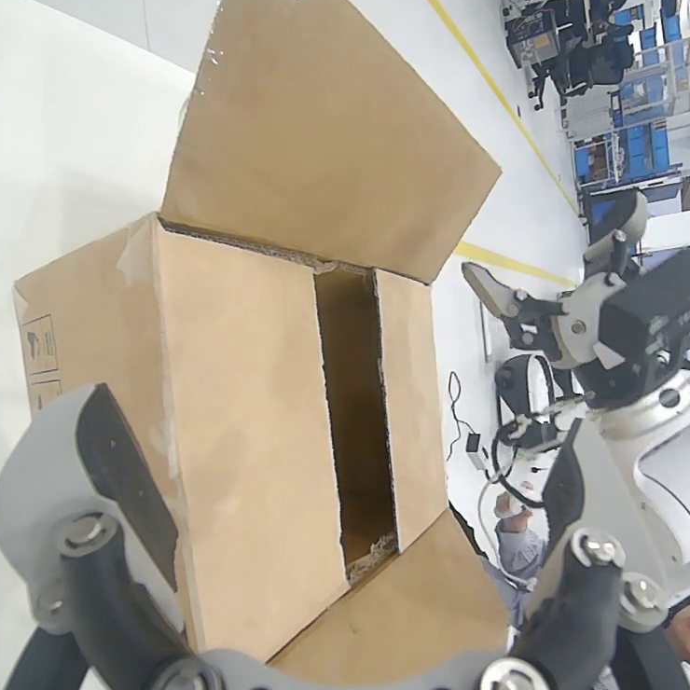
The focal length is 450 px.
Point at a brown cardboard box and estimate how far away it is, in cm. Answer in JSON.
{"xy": [256, 325], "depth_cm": 24.0}
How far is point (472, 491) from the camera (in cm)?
288.8
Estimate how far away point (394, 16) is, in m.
2.176
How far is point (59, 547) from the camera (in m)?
0.074
